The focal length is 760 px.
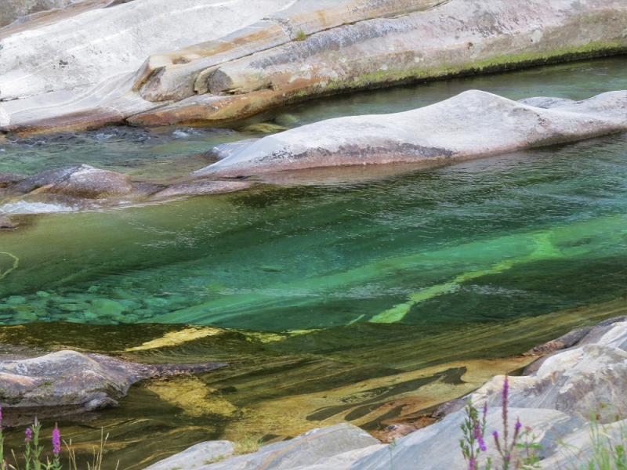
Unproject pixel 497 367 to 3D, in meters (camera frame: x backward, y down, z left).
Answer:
(-4.08, 0.71, -0.99)

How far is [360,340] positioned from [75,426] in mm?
1769

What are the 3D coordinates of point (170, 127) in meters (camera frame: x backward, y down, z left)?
(-11.38, -1.62, 2.15)

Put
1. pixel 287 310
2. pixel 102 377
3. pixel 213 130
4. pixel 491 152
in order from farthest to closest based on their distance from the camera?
1. pixel 213 130
2. pixel 491 152
3. pixel 287 310
4. pixel 102 377

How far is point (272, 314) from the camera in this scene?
16.9ft

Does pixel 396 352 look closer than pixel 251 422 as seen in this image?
No

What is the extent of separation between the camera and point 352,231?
6.72 meters

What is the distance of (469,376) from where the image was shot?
3994mm

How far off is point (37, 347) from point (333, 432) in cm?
239

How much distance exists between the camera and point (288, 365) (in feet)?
14.1

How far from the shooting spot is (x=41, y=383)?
12.8ft

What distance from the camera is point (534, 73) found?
1412 centimetres

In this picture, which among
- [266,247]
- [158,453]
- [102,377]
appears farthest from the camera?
[266,247]

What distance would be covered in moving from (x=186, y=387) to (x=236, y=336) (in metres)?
0.82

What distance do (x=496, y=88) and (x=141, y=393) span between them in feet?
34.0

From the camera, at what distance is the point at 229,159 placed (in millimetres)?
8836

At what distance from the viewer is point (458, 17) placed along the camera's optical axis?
13.9m

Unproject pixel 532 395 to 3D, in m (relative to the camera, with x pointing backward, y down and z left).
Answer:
(-3.12, 0.66, -0.90)

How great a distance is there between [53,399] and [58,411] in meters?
0.08

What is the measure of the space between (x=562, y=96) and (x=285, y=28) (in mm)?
4665

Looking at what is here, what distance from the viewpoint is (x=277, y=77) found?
12477 millimetres

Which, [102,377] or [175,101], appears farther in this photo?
[175,101]

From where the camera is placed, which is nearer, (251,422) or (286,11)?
(251,422)
